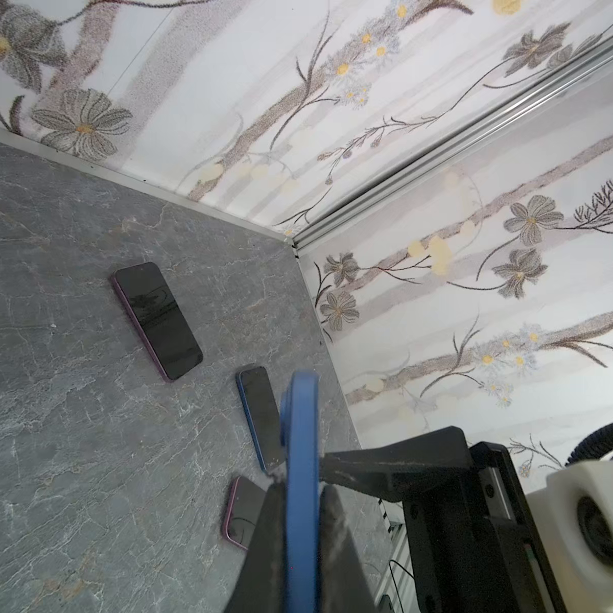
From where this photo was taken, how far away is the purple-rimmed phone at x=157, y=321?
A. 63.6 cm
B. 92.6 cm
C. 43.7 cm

C

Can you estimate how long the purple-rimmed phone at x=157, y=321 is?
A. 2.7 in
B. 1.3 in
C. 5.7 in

C

